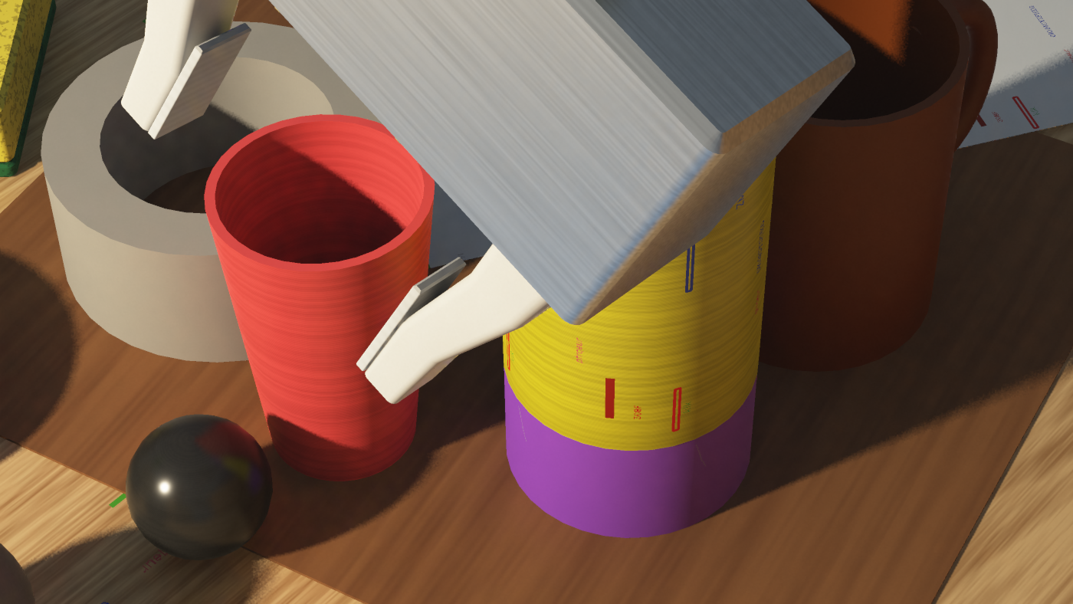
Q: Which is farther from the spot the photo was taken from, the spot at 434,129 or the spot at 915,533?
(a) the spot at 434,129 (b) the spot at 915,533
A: b
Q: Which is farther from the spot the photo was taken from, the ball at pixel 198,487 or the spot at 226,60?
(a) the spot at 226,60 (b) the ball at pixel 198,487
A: b
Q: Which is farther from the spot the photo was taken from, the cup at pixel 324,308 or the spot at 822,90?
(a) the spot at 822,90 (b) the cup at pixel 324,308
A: b
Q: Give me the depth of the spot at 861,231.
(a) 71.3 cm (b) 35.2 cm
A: a
